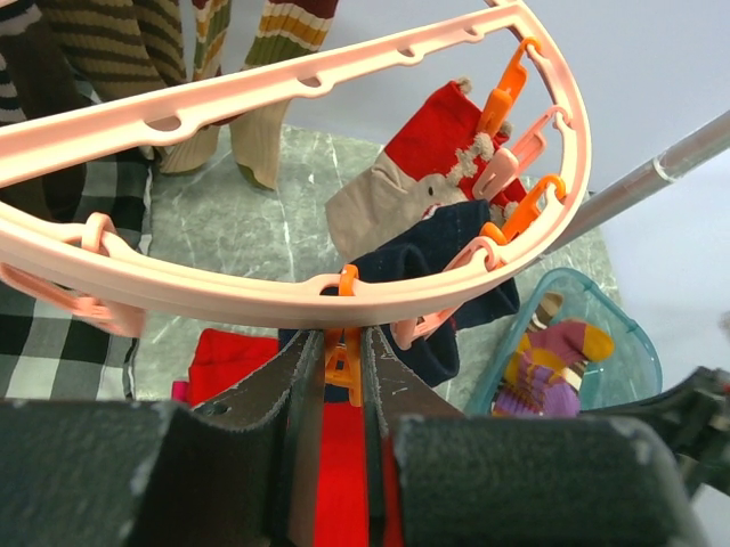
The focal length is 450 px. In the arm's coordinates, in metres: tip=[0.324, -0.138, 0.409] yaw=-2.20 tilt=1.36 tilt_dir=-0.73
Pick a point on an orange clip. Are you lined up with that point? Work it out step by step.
Orange clip: at (343, 376)
Going straight down, the gripper lands at: (345, 329)
Error right in the picture ≈ 0.003 m
Error up in the picture ≈ -0.014 m
Picture right, in the arm's axes = (cos(yaw), sin(yaw)) = (cos(-2.20), sin(-2.20)) = (-0.589, -0.808)
Picture up, in the arm's axes = (-sin(yaw), cos(yaw)) = (0.808, -0.589)
Move = error right · picture right + error up · picture up = 0.003 · (-0.589, -0.808) + (-0.014) · (0.808, -0.589) = (-0.013, 0.006) m
Target = tip + move = (0.324, -0.138) + (-0.013, 0.006) = (0.311, -0.132) m
Distance to move = √((-0.013)² + 0.006²) = 0.014 m
Lined up (within 0.02 m)? 0.014 < 0.02, so yes
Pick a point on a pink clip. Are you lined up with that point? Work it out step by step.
Pink clip: at (105, 312)
Going straight down, the gripper lands at: (345, 329)
Error right in the picture ≈ -0.073 m
Error up in the picture ≈ -0.002 m
Picture right, in the arm's axes = (cos(yaw), sin(yaw)) = (cos(-2.20), sin(-2.20)) = (-0.589, -0.808)
Picture up, in the arm's axes = (-sin(yaw), cos(yaw)) = (0.808, -0.589)
Move = error right · picture right + error up · picture up = -0.073 · (-0.589, -0.808) + (-0.002) · (0.808, -0.589) = (0.041, 0.060) m
Target = tip + move = (0.324, -0.138) + (0.041, 0.060) = (0.365, -0.078) m
Distance to move = √(0.041² + 0.060²) = 0.073 m
Lined up (within 0.02 m)? 0.073 ≥ 0.02, so no
